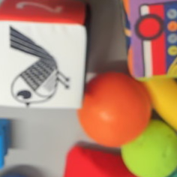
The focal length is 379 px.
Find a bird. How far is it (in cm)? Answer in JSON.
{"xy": [37, 54], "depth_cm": 30.8}
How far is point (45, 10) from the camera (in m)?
0.325
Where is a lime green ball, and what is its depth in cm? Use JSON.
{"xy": [151, 150], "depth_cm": 37.3}
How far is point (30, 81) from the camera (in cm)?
31.6
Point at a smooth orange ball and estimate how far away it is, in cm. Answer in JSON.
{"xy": [114, 109], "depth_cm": 34.4}
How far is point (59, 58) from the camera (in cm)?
30.9
